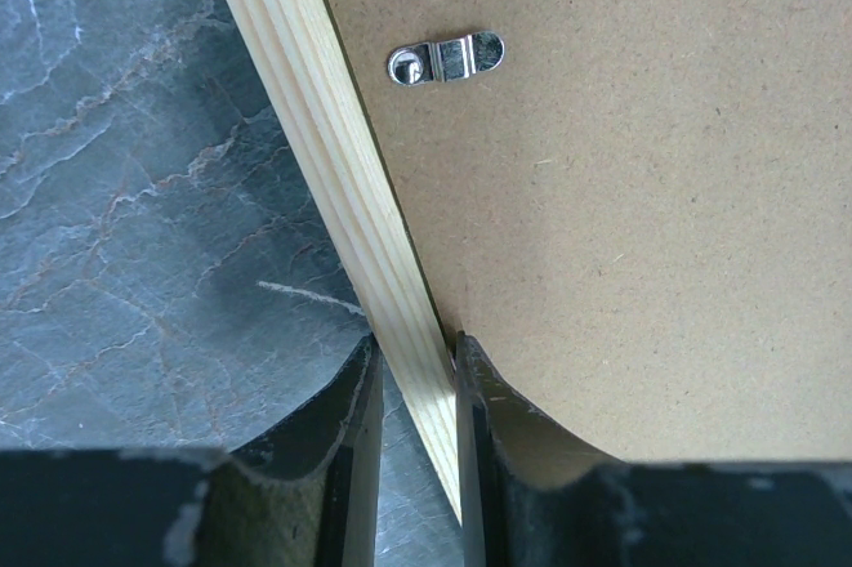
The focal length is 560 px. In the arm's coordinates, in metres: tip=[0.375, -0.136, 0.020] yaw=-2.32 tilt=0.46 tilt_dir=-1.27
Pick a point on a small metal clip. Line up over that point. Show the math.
Small metal clip: pixel (444, 61)
Going straight down, the gripper lands at: (420, 348)
Gap right in the image ≈ 0.004 m
Gap up in the image ≈ 0.072 m
Image right, in the arm's axes = (cos(yaw), sin(yaw)) = (cos(-2.32), sin(-2.32)) = (-0.681, -0.732)
Image up, in the arm's axes = (-sin(yaw), cos(yaw)) = (0.732, -0.681)
Move = gap right × image right + gap up × image up = 0.004 × (-0.681, -0.732) + 0.072 × (0.732, -0.681) = (0.050, -0.052) m
Target = tip + move = (0.375, -0.136) + (0.050, -0.052) = (0.425, -0.188) m
Length of the move = √(0.050² + (-0.052)²) = 0.072 m
Lined up to begin with (within 0.02 m)? 0.072 ≥ 0.02, so no
